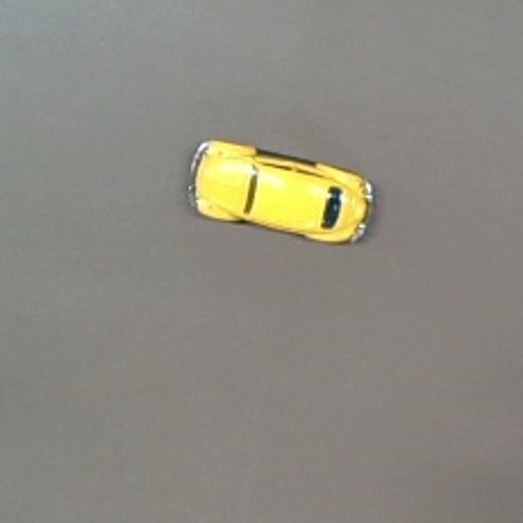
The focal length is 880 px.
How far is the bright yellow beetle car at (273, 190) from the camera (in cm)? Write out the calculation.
Real span ≈ 11.1 cm
Endpoints: (192, 173), (370, 212)
Span in pixels = √((370 - 192)² + (212 - 173)²) = 182 px
Depth = focal length · real span / span in pixels = 880 · 11.1 / 182 = 53.7 cm
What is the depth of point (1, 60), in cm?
54.2
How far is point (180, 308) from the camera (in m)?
0.576
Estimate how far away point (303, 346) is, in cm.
58.2
